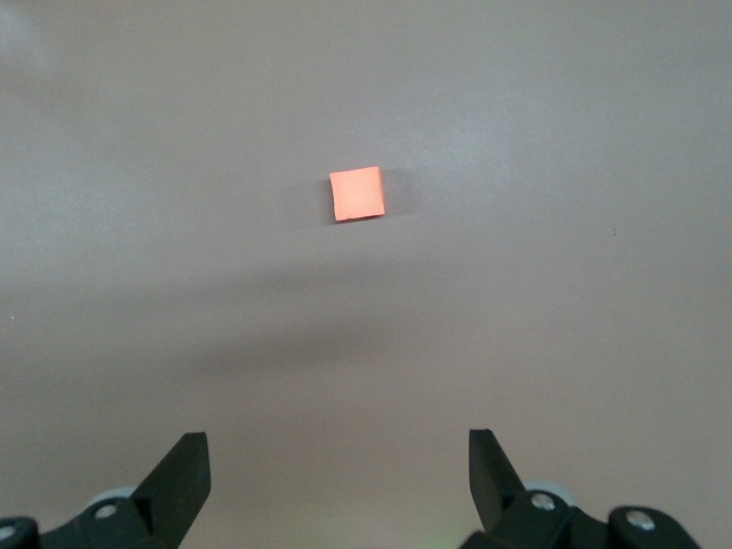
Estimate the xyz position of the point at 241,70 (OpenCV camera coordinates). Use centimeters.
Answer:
(-17.1, -27.7, 59.1)

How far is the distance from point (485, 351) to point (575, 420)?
17.1 cm

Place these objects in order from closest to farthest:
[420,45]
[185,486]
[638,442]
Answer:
[185,486] → [420,45] → [638,442]

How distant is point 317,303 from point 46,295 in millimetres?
408

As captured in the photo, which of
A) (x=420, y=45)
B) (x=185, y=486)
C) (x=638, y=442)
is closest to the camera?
(x=185, y=486)

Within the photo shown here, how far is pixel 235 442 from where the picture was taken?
0.66 metres

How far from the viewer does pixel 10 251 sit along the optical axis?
0.65 meters

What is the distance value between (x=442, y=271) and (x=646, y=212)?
0.29m

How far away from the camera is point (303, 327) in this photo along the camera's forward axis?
640mm

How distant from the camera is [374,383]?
646mm

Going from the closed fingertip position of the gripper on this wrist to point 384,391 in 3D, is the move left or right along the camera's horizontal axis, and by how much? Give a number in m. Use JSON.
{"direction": "right", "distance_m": 0.034}

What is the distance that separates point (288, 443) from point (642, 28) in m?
0.74

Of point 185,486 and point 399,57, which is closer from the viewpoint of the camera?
point 185,486

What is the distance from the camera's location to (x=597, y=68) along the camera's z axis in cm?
57.0

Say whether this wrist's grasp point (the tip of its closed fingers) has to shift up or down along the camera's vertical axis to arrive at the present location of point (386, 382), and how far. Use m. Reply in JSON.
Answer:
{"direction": "down", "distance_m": 0.095}

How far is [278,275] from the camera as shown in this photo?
2.074 feet

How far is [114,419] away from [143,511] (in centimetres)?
66.3

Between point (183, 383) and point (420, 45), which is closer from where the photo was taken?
point (420, 45)

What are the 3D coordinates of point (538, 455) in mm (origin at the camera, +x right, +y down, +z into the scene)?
(252, 267, 655)

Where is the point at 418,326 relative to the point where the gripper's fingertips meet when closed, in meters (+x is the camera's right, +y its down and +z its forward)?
(0.081, 0.012, 0.470)

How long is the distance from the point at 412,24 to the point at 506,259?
335 millimetres

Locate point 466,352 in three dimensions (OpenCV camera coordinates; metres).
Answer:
(0.140, 0.110, 0.636)

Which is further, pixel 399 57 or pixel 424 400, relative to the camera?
pixel 424 400

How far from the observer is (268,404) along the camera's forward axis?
0.66 metres

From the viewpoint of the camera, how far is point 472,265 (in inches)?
24.37

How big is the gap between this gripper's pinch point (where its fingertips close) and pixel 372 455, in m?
0.54

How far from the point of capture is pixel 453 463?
2.155ft
